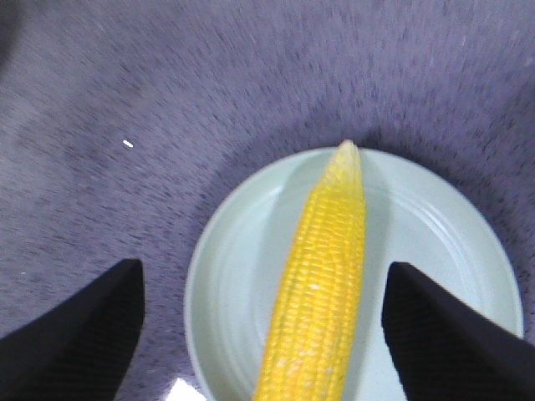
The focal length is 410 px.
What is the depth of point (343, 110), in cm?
29.7
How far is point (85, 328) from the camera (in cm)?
8.1
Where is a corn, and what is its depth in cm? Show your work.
Location: (309, 342)
Edges: (285, 267), (361, 284)
Size in pixels = √((361 − 285)² + (284 − 267)²) = 78 px
True size ≈ 4.4 cm
Depth = focal length × true size ÷ size in pixels = 410 × 4.4 ÷ 78 = 23.1 cm
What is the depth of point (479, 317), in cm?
9.0
